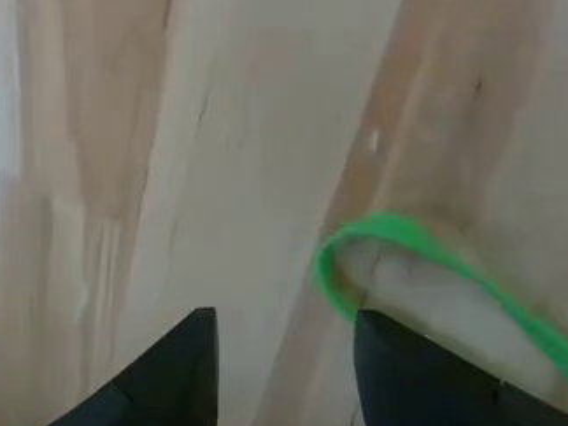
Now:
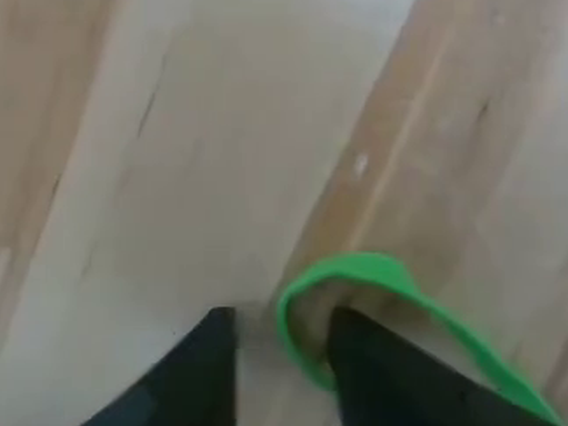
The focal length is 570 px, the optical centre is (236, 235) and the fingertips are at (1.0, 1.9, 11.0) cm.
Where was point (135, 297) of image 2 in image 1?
[208, 253]
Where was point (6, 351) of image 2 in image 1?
[128, 296]
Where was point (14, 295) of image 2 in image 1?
[129, 255]
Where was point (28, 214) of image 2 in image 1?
[129, 197]
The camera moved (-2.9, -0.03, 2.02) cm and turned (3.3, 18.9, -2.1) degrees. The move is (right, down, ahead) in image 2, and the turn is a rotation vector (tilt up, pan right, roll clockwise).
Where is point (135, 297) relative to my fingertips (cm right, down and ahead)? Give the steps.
In image 1: (208, 253)
Lens distortion: small
Corrected for the turn = (208, 253) rotated by (-3.3, -18.9, 2.1) degrees = (7, 284)
Shift in x = 7 - 135 = -128 px
Pixels from centre = 7 - 236 = -229 px
Depth = (focal length · move right - pixels from centre · move ahead) / shift = (570 · (-2.9) - (-229) · 2.02) / (-128) = (-1653 - (-462.58)) / (-128) = -1190.42 / (-128) = 9.3 cm
Right of the camera = (x - centre x) · depth / focal length = (135 - 236) · 9.3 / 570 = -1.6 cm
Down from the camera = (y - centre y) · depth / focal length = (297 - 235) · 9.3 / 570 = 1.0 cm
From the fingertips = (right, down, depth) - fingertips = (-1.6, 1.0, 9.3) - (1.0, 1.9, 11.0) = (-2.6, -0.9, -1.7) cm
Would the fingertips close on that exact spot? maybe
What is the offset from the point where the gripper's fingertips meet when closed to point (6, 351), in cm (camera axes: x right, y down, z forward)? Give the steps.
In image 1: (128, 296)
Lens distortion: small
Corrected for the turn = (128, 296) rotated by (-3.3, -18.9, 2.1) degrees = (-93, 332)
Shift in x = -93 - 6 = -99 px
Pixels from centre = -93 - 236 = -329 px
Depth = (focal length · move right - pixels from centre · move ahead) / shift = (570 · (-2.9) - (-329) · 2.02) / (-99) = (-1653 - (-664.58)) / (-99) = -988.42 / (-99) = 10.0 cm
Right of the camera = (x - centre x) · depth / focal length = (6 - 236) · 10.0 / 570 = -4.0 cm
Down from the camera = (y - centre y) · depth / focal length = (351 - 235) · 10.0 / 570 = 2.0 cm
From the fingertips = (right, down, depth) - fingertips = (-4.0, 2.0, 10.0) - (1.0, 1.9, 11.0) = (-5.0, 0.1, -1.0) cm
Would the fingertips close on that exact spot? no
